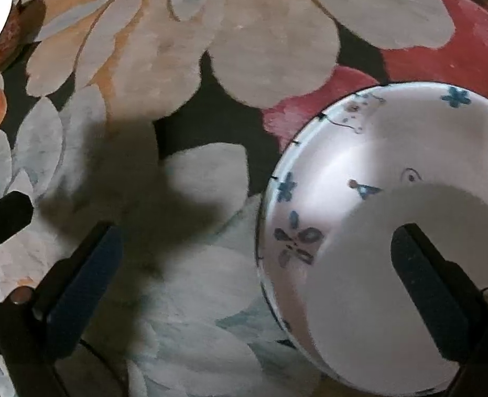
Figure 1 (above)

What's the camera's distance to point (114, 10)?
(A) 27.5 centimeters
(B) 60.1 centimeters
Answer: (A)
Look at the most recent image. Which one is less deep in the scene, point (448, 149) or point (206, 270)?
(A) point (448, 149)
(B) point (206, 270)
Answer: (A)
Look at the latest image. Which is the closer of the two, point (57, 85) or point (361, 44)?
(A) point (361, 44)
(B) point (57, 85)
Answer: (A)
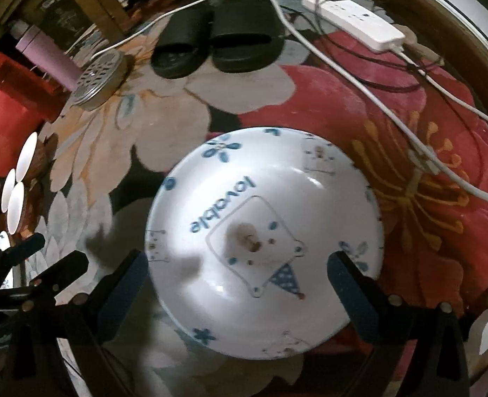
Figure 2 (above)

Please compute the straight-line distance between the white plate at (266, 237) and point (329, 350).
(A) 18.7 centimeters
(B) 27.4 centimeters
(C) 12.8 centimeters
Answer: (C)
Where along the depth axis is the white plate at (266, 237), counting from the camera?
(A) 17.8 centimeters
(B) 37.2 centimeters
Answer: (A)
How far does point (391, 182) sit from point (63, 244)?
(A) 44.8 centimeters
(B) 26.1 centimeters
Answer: (A)
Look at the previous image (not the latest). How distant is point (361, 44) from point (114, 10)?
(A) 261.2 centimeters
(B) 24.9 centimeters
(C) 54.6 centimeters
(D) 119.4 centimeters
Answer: (B)
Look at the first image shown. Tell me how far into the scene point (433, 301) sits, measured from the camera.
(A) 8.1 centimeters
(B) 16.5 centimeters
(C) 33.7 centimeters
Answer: (A)
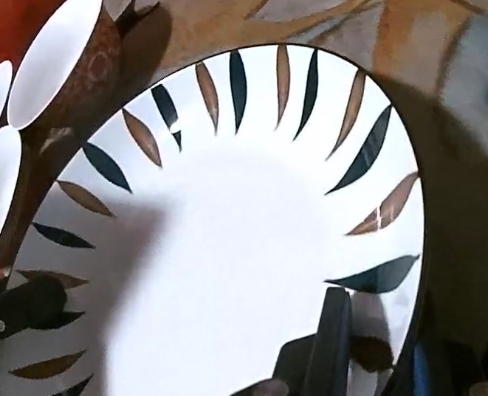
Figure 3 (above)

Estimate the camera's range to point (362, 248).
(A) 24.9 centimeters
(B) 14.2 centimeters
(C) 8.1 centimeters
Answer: (B)
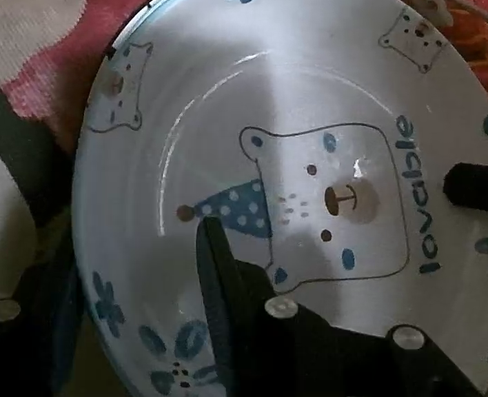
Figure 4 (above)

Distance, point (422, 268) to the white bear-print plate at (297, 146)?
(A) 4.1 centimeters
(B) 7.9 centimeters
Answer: (B)
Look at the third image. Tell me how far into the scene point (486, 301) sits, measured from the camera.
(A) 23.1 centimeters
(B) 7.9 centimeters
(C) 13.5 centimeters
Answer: (C)
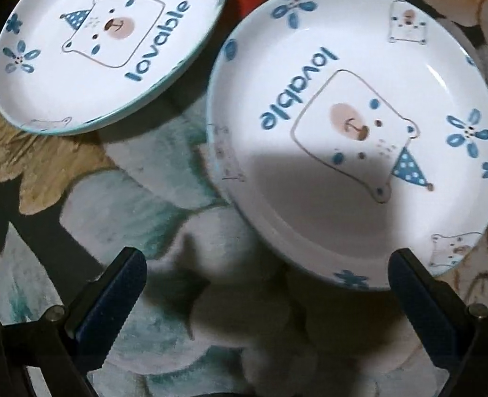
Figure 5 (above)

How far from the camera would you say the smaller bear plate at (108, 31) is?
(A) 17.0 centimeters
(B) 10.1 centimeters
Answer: (A)
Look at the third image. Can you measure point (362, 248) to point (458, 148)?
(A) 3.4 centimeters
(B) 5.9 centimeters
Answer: (B)
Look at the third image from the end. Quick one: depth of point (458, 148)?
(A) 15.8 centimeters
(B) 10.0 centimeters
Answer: (A)
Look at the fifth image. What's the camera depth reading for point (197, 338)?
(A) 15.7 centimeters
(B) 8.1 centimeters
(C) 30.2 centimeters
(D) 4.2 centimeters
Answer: (A)
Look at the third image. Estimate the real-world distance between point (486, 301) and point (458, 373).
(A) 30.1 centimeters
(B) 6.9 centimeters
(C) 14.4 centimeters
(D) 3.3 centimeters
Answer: (B)
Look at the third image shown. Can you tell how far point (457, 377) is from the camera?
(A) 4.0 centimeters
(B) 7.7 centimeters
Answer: (B)
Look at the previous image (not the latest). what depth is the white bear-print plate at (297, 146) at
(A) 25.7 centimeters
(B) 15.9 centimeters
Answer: (B)
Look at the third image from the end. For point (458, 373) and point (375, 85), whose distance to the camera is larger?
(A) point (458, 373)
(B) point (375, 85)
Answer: (B)
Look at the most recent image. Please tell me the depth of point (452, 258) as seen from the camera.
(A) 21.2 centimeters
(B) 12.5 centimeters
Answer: (B)
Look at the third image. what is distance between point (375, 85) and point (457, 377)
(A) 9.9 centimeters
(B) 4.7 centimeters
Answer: (A)
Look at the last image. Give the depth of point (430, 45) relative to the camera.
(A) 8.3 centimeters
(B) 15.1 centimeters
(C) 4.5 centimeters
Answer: (B)
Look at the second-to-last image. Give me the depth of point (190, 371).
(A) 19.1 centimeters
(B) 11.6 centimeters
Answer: (B)
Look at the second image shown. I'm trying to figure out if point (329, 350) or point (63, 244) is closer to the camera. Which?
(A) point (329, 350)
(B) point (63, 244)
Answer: (A)
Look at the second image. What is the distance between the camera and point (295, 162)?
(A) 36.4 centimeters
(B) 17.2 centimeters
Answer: (B)
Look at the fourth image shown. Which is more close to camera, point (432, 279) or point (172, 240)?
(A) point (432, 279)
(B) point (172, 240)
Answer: (B)
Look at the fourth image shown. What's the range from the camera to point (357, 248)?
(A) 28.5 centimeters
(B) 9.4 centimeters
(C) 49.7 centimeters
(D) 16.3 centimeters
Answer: (D)
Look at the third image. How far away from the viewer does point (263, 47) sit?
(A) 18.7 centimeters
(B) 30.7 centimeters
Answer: (A)
